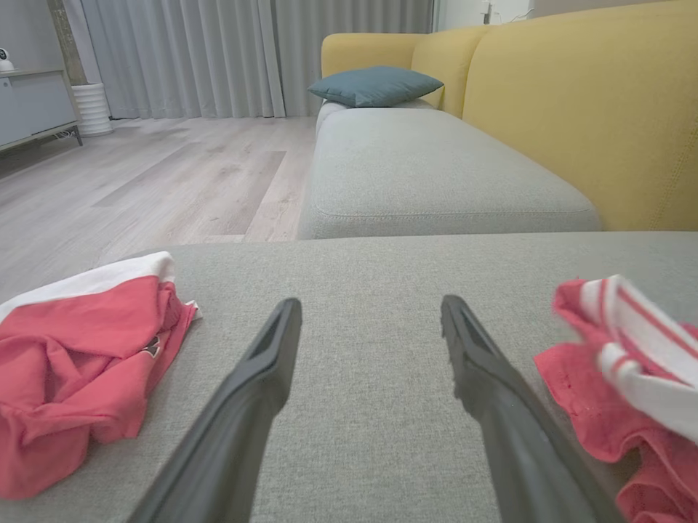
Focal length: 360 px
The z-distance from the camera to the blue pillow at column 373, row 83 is 1.612 m.
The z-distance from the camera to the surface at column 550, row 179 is 0.718 m.
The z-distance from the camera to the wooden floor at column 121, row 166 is 2.131 m.
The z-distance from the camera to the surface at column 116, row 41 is 3.271 m.
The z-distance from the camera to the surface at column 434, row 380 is 0.235 m.
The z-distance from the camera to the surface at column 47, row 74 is 2.289 m.
